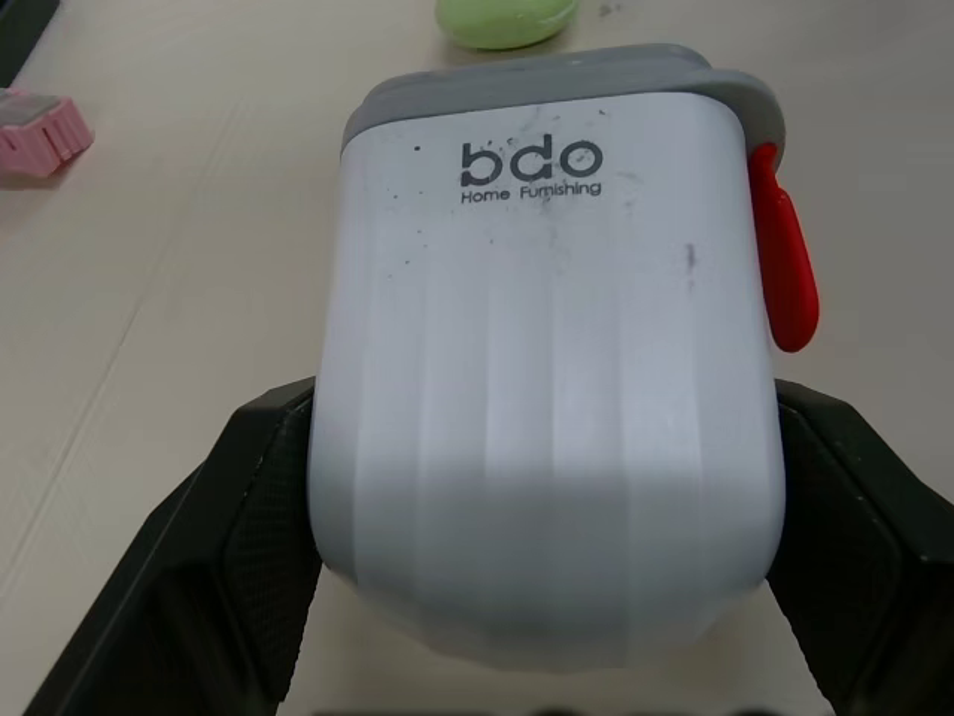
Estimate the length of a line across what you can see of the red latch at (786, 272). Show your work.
Actual size ≈ 3.3 cm
Opposite edges: (765, 143), (800, 349)
Size in the image = √((800 - 765)² + (349 - 143)²) = 209 px
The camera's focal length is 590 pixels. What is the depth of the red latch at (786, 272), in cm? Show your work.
Distance = focal length × actual size / size in the image = 590 × 3.3 / 209 = 9.3 cm
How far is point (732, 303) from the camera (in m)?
0.07
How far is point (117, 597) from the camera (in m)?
0.06
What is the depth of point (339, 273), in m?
0.08
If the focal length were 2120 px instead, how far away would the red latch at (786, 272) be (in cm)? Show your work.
Distance = focal length × actual size / size in the image = 2120 × 3.3 / 209 = 33.5 cm
